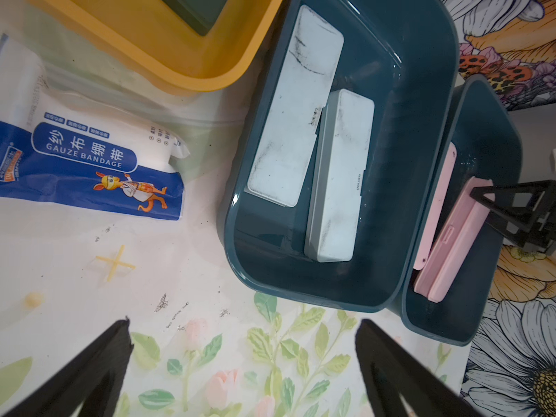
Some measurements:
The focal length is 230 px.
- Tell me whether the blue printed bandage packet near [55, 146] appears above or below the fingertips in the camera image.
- Above
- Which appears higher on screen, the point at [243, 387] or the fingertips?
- The fingertips
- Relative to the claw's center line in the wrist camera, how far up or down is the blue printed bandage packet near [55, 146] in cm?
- 4.8 centimetres up
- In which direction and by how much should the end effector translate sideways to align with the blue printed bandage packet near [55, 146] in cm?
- 12.9 centimetres to the left
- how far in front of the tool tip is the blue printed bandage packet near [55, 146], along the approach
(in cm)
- Approx. 9.5 centimetres
